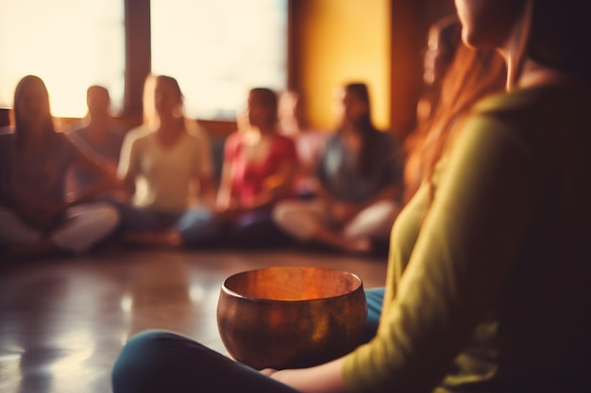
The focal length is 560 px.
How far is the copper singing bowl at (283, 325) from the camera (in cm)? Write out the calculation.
Edges: (216, 318), (367, 318)
Real span ≈ 21.6 cm
Apparent span = 367 − 216 = 151 px
Depth = focal length × real span ÷ apparent span = 560 × 21.6 ÷ 151 = 80.1 cm
